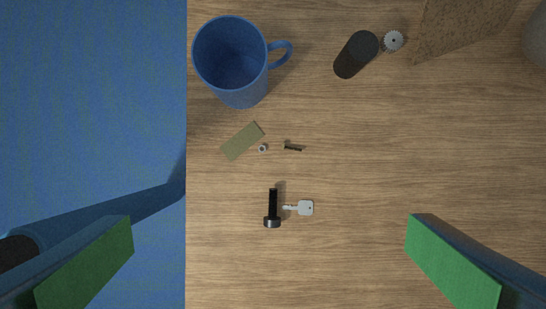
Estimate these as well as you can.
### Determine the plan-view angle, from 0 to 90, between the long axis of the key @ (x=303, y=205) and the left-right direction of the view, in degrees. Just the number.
2

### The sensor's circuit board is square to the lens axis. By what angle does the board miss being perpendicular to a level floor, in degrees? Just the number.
89

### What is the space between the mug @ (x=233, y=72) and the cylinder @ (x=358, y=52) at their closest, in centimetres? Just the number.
8

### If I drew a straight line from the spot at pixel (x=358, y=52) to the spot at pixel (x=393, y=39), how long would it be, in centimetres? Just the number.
12

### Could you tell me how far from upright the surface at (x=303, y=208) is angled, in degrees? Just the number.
90

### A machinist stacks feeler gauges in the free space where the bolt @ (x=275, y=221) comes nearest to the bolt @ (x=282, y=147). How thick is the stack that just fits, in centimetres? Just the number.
7

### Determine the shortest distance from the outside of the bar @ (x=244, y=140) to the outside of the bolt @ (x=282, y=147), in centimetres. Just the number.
3

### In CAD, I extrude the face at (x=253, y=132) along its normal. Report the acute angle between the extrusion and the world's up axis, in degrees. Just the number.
0

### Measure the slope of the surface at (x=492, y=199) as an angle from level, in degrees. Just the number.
0

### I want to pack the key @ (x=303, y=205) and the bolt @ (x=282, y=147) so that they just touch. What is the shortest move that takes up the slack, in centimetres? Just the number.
9

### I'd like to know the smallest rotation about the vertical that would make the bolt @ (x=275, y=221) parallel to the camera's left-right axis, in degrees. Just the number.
88

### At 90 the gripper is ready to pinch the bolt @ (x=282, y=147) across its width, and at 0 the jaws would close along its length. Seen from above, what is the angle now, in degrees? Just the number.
11

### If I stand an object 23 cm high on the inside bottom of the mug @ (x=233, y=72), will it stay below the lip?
no

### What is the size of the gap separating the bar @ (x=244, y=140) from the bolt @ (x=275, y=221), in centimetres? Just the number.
8

